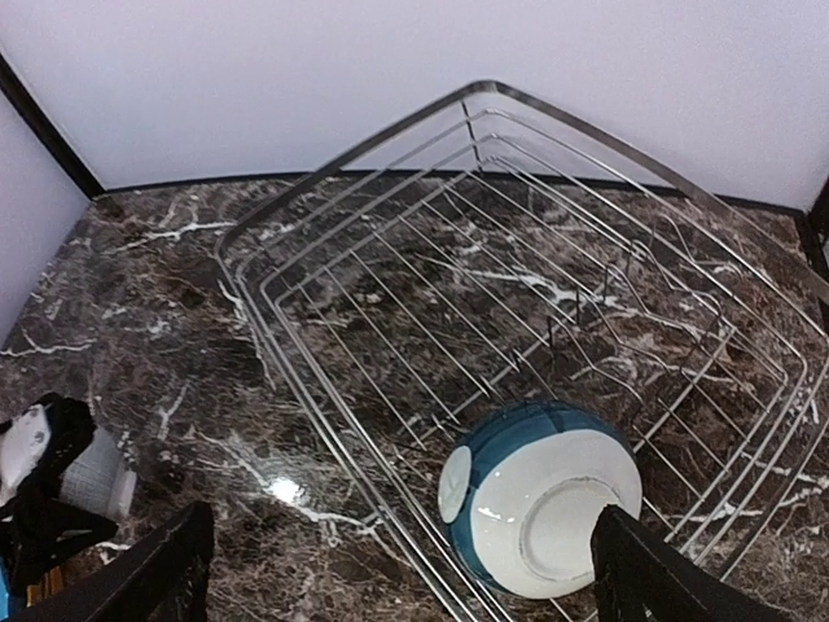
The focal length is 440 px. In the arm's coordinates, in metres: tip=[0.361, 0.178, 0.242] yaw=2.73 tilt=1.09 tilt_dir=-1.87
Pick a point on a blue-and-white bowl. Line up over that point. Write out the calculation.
Blue-and-white bowl: pixel (531, 478)
Spot straight below the gripper: (459, 566)
Gap right in the image ≈ 0.038 m
Gap up in the image ≈ 0.036 m
Image right, in the arm's axes = (cos(yaw), sin(yaw)) = (cos(2.73), sin(2.73)) = (-0.916, 0.400)
Image up, in the arm's axes = (-sin(yaw), cos(yaw)) = (-0.400, -0.916)
Move = gap right × image right + gap up × image up = 0.038 × (-0.916, 0.400) + 0.036 × (-0.400, -0.916) = (-0.049, -0.018) m
New position = tip + move = (0.361, 0.178) + (-0.049, -0.018) = (0.312, 0.160) m
Distance to move = √((-0.049)² + (-0.018)²) = 0.052 m
Lined up to begin with (within 0.02 m)? 0.052 ≥ 0.02, so no
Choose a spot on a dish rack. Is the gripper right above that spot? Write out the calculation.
Dish rack: pixel (490, 255)
Spot straight below the gripper: (459, 566)
Gap right in the image ≈ 0.038 m
Gap up in the image ≈ 0.274 m
Image right, in the arm's axes = (cos(yaw), sin(yaw)) = (cos(2.73), sin(2.73)) = (-0.916, 0.400)
Image up, in the arm's axes = (-sin(yaw), cos(yaw)) = (-0.400, -0.916)
Move = gap right × image right + gap up × image up = 0.038 × (-0.916, 0.400) + 0.274 × (-0.400, -0.916) = (-0.144, -0.236) m
New position = tip + move = (0.361, 0.178) + (-0.144, -0.236) = (0.217, -0.058) m
Distance to move = √((-0.144)² + (-0.236)²) = 0.276 m
Lined up (within 0.02 m)? 0.276 ≥ 0.02, so no
